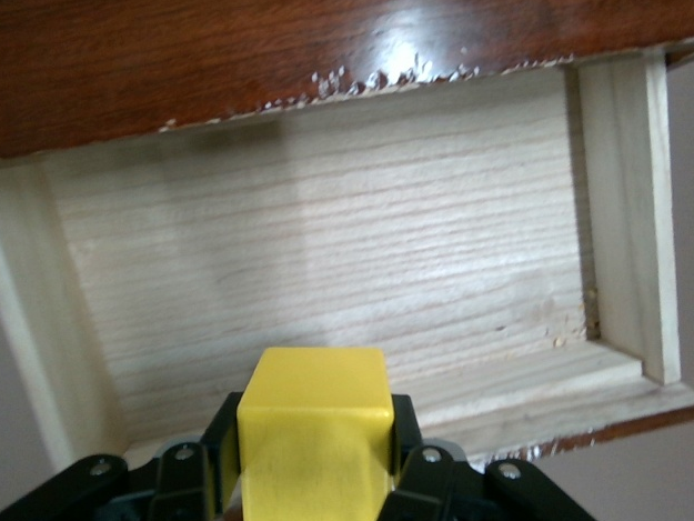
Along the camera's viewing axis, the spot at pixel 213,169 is 23.6 cm out.
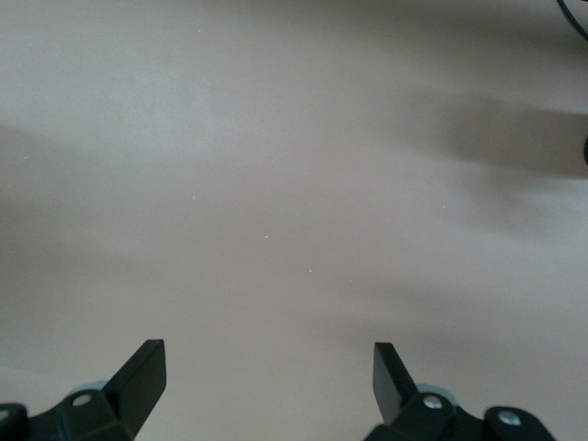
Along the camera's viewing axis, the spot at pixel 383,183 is 55.6 cm out.
